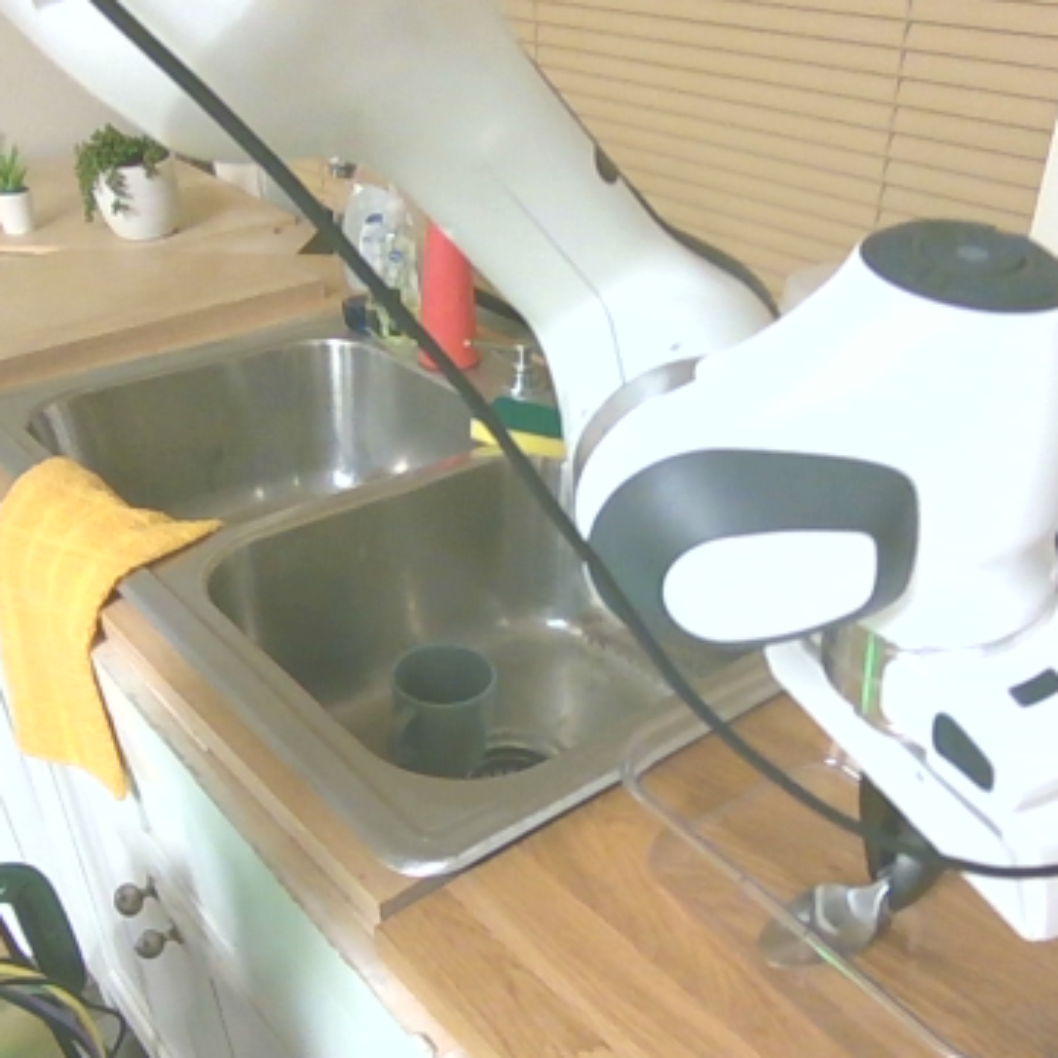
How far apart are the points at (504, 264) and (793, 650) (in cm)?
22.9
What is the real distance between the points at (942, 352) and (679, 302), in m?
0.111
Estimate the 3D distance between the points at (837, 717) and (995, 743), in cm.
12.9
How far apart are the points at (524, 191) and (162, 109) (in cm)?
15.3
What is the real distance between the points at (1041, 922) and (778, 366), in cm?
23.5
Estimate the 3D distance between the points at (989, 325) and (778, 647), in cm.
24.1
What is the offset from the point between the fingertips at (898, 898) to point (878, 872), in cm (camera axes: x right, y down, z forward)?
-1.5, -1.6, -1.5
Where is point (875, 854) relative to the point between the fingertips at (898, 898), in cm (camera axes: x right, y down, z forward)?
-1.8, -2.5, -2.0
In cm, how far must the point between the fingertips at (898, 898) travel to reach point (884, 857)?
4.1
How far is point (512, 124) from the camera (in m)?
0.384
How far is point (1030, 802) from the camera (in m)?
0.401
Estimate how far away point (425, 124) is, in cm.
37.0
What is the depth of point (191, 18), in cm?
25.6
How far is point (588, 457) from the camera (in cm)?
38.6
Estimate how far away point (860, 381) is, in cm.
34.9
